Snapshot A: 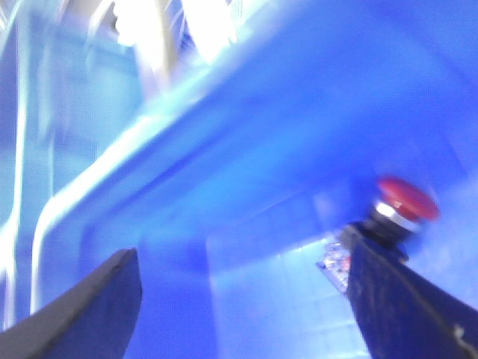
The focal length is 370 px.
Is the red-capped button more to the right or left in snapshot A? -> right
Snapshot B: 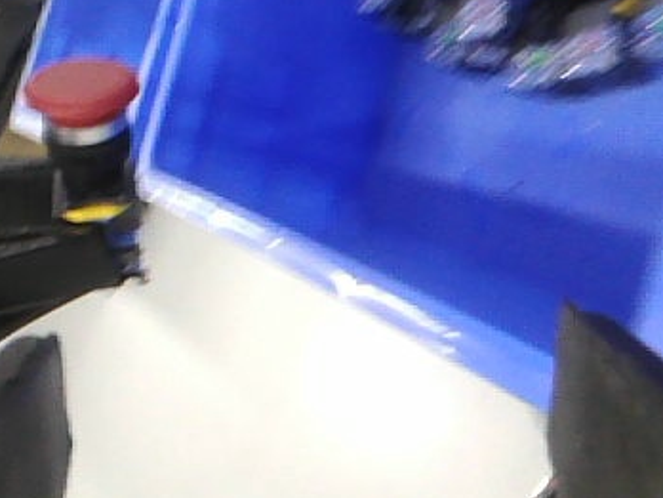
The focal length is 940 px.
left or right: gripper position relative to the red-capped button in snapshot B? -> right
